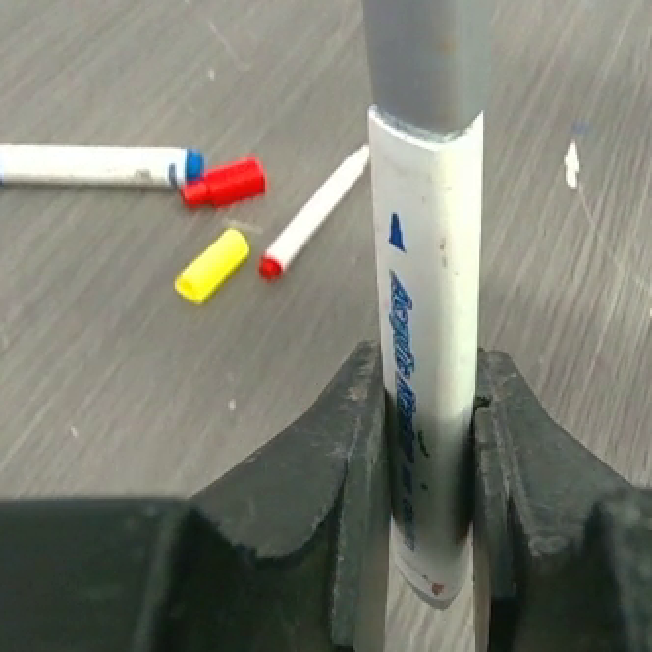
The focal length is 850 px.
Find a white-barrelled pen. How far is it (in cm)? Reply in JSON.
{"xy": [427, 281], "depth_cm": 9.7}
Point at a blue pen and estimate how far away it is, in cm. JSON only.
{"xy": [12, 163], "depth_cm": 34.1}
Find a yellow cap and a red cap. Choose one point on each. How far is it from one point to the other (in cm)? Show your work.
Yellow cap: at (209, 266), depth ≈ 31.8 cm
Red cap: at (224, 181), depth ≈ 34.5 cm
Gap in the image plane ≈ 3.4 cm
Depth gap = 34.5 − 31.8 = 2.7 cm
Distance = √(gap in the image plane² + depth gap²) = √(3.4² + 2.7²) = 4.3 cm
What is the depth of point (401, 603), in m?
0.249
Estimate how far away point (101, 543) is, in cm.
3.3
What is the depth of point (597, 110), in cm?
41.6
